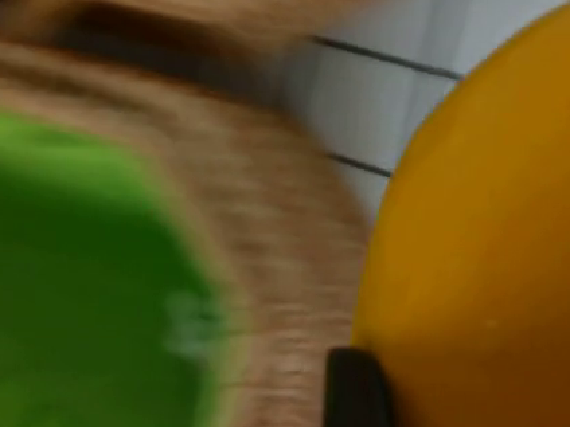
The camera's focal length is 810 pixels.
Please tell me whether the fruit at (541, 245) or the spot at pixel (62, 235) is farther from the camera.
the spot at pixel (62, 235)
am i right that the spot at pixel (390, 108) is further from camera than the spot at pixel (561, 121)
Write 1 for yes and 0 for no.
1
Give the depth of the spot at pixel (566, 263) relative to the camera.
approx. 0.094 meters
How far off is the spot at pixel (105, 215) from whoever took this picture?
approx. 0.347 meters
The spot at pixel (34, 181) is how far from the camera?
approx. 0.353 meters
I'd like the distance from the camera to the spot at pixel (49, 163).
approx. 0.350 meters
